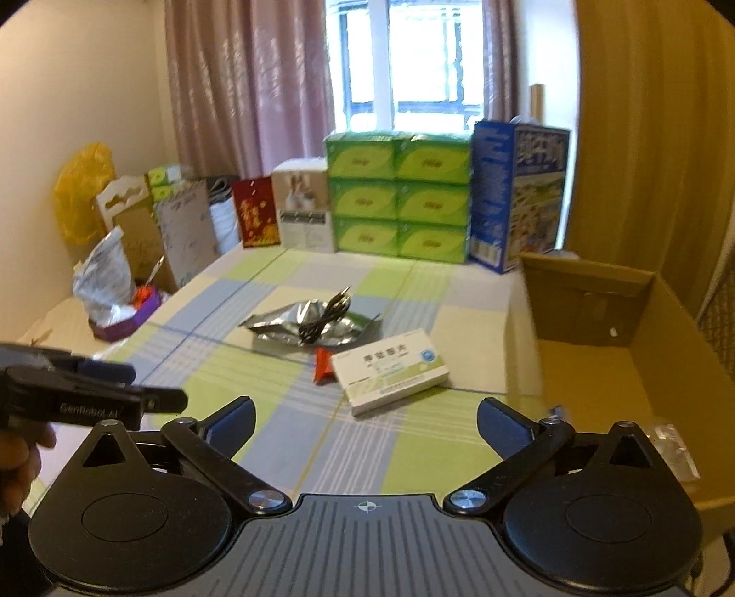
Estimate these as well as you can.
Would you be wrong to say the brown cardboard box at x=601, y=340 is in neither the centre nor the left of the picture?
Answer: no
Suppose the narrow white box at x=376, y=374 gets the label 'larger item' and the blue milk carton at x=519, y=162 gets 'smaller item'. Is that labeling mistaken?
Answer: yes
